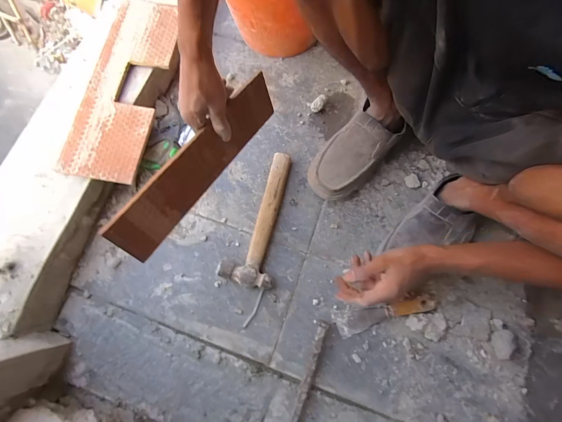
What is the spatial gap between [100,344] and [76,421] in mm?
108

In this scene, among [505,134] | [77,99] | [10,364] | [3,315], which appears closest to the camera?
[505,134]

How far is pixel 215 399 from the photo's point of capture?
46.7cm

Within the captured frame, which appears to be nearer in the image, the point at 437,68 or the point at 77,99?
the point at 437,68

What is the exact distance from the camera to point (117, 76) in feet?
1.74

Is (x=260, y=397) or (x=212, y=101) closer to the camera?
(x=212, y=101)

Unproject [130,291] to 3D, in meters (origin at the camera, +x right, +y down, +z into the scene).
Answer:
(-0.267, 0.143, 0.505)

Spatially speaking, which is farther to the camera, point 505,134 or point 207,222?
point 207,222

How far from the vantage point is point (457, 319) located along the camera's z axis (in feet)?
1.54

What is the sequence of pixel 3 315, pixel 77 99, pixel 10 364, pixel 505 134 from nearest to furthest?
1. pixel 505 134
2. pixel 10 364
3. pixel 3 315
4. pixel 77 99

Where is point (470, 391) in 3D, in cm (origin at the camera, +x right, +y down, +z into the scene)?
(29.7, 28.3, 44.6)

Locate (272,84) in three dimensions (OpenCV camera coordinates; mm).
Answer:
(-19, -266, 596)

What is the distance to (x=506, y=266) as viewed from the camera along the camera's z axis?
35.5cm

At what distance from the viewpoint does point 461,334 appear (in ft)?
1.52

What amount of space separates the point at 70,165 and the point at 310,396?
0.56m

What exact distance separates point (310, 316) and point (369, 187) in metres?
0.26

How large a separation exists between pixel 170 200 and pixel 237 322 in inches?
9.59

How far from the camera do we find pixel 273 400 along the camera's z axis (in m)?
0.47

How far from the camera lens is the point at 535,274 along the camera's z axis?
13.38 inches

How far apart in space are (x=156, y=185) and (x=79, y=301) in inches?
12.25

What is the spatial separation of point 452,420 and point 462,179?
37.1cm

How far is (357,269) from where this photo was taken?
414 millimetres

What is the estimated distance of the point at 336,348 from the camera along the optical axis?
1.544ft
